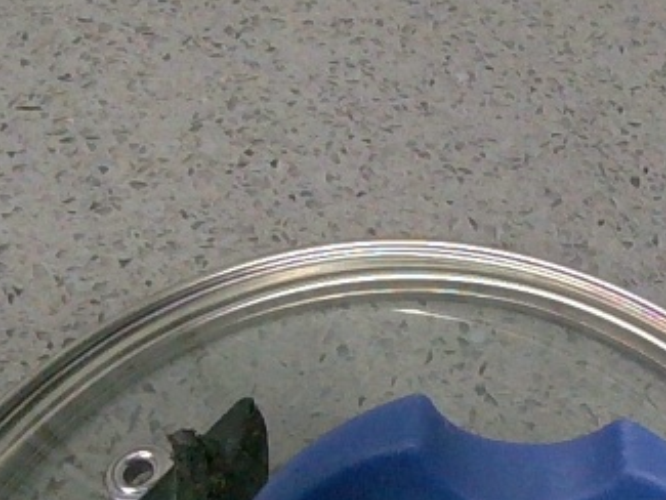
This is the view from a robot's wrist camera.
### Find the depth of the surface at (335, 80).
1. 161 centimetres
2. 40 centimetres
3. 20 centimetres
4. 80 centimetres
3.

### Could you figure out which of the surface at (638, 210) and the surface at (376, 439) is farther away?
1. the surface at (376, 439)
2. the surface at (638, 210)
2.

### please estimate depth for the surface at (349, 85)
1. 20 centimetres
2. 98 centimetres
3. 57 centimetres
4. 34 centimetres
1.

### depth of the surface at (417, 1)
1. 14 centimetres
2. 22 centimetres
2.

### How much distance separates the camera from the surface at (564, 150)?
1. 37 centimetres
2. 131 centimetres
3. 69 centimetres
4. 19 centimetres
4.

